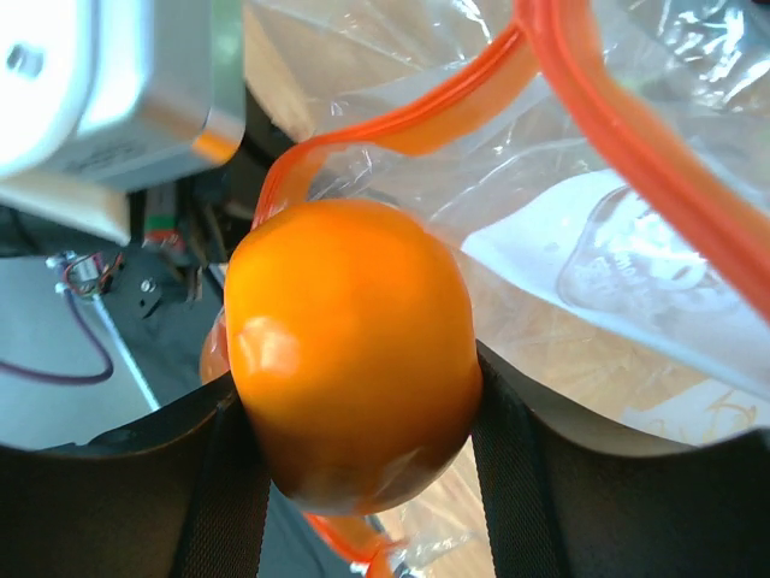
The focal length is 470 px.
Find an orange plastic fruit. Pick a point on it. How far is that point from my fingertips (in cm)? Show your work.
Where the fingertips would meet: pixel (376, 350), depth: about 14.9 cm
Orange plastic fruit: pixel (351, 343), depth: about 9.5 cm
Forward = object depth - fingertip depth = 9.5 - 14.9 = -5.4 cm
Right of the fingertips: about -0.5 cm
Down from the fingertips: about -0.9 cm
Total distance = sqrt(forward^2 + right^2 + down^2) = sqrt((-5.4)^2 + (-0.5)^2 + (-0.9)^2) = 5.5 cm
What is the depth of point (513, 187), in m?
0.266
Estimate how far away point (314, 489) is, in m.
0.101
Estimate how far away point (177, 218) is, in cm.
12.8
